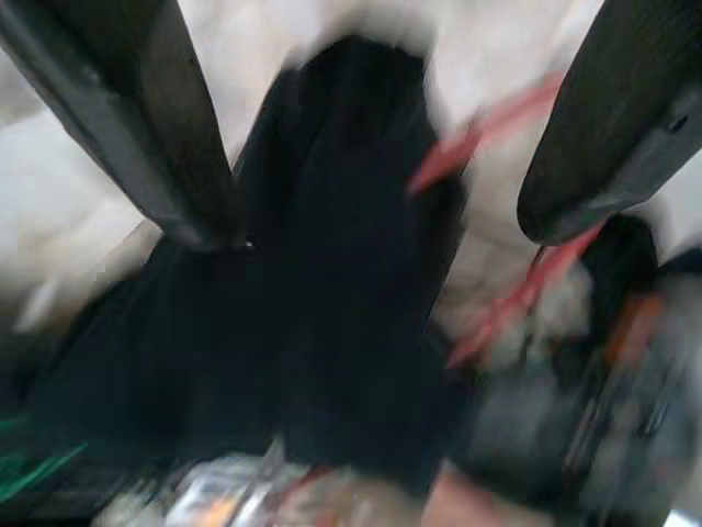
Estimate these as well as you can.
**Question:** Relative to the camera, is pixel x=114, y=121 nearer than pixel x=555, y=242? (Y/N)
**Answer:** Y

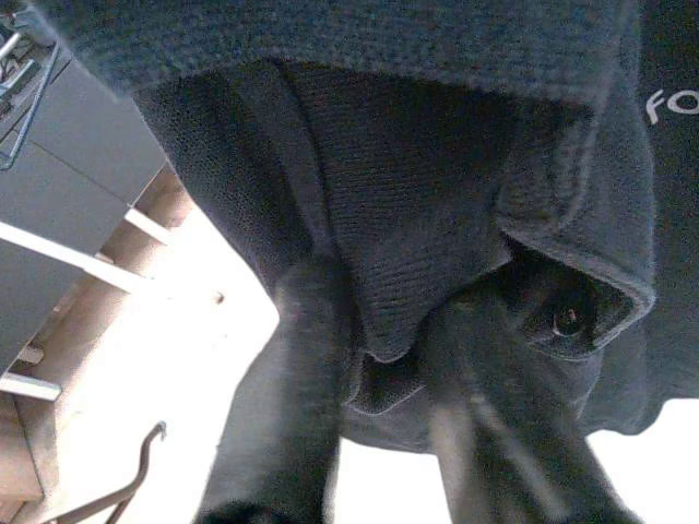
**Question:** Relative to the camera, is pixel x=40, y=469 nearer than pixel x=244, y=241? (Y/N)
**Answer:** N

